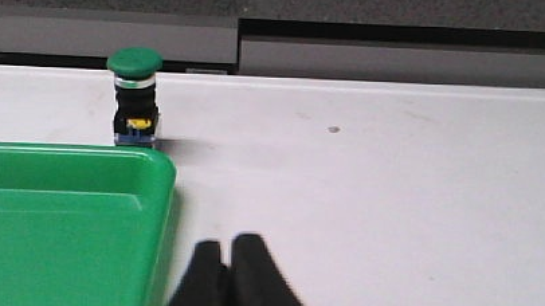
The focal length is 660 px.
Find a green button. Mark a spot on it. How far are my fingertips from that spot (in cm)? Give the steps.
Where the fingertips would meet: at (240, 289), depth ≈ 11.7 cm
Green button: at (134, 63), depth ≈ 44.4 cm
Ahead = object depth - fingertip depth = 44.4 - 11.7 = 32.7 cm
Right of the fingertips ≈ -6.3 cm
Down from the fingertips ≈ -6.2 cm
Distance = √(ahead² + right² + down²) = √(32.7² + (-6.3)² + (-6.2)²) = 33.9 cm
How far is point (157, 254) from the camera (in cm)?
36.0
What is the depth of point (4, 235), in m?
0.40
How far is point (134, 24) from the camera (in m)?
0.60
